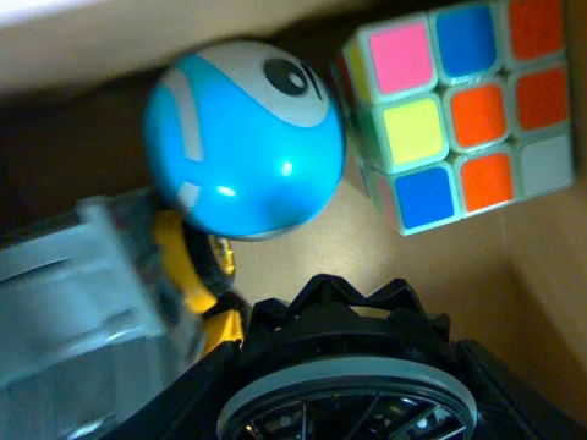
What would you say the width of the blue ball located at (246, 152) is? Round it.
0.05 m.
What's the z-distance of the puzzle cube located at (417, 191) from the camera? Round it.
0.11 m.
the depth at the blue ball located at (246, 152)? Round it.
0.10 m.
